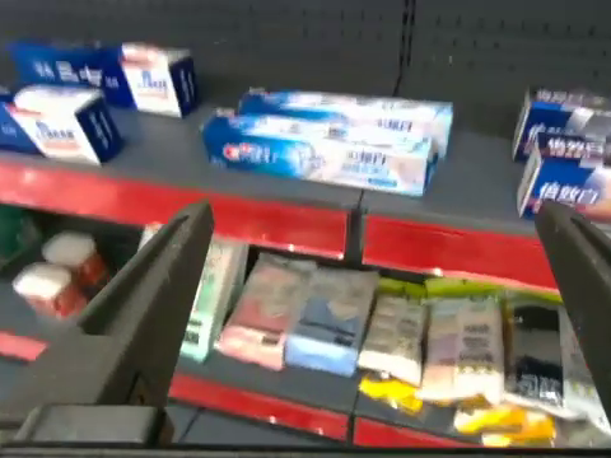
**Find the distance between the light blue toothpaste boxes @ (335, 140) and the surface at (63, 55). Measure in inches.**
13.2

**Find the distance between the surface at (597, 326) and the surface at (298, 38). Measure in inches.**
22.2

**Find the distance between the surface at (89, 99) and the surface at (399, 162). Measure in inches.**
10.8

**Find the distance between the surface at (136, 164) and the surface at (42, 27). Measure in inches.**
18.9

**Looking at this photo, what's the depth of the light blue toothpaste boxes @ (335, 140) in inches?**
13.6

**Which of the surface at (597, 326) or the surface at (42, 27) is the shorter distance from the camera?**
surface at (597, 326)

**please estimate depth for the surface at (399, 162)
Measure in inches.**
13.0

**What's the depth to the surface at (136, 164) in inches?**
16.1

